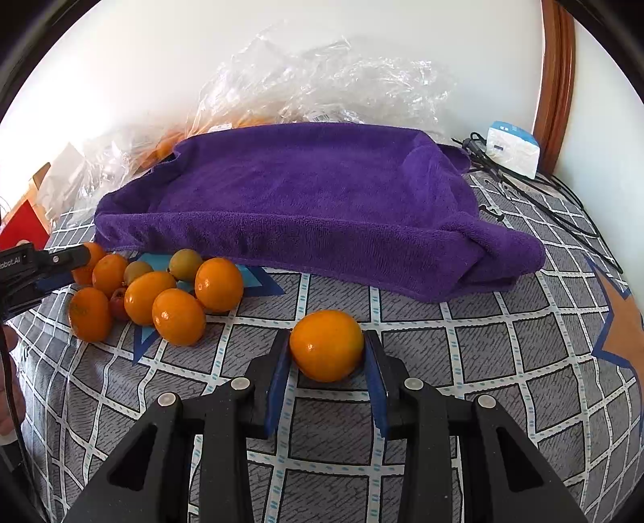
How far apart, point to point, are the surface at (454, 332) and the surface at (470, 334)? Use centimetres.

Estimated: 1.0 cm.

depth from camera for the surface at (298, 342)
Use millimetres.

Maybe 100 mm.

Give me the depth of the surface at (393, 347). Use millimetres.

121 mm from the camera.

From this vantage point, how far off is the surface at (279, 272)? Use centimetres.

The surface at (279, 272) sits about 16.0 cm away.

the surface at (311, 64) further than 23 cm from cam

yes

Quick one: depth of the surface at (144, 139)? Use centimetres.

Depth: 29.7 cm.

